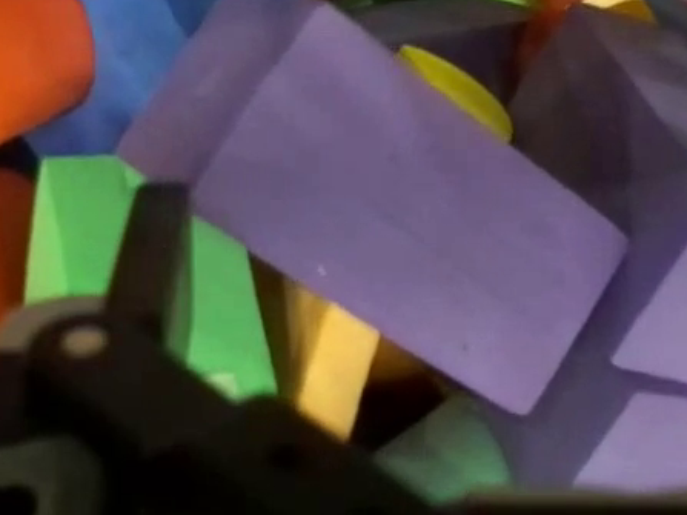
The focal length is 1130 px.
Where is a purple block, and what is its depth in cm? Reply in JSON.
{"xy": [332, 160], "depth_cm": 17.3}
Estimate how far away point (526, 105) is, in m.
0.24
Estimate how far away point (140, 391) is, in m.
0.11
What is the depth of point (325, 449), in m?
0.09
